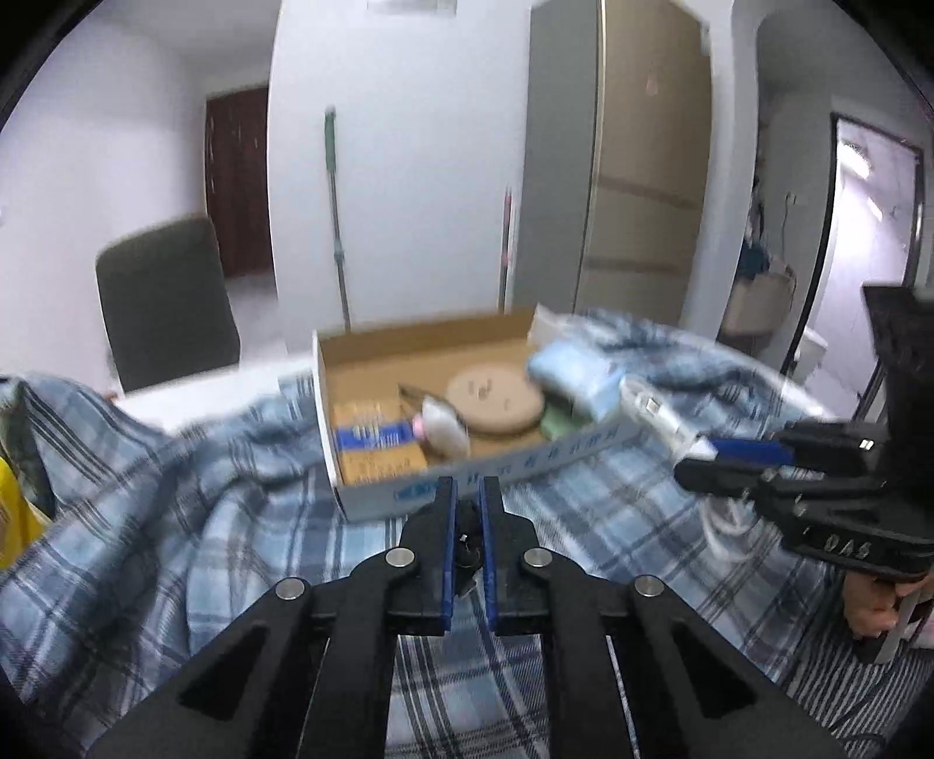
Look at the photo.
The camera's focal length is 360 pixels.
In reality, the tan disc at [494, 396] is 8 cm wide.
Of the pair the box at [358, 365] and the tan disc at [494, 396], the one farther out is the box.
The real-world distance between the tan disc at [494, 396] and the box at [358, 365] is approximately 14 cm.
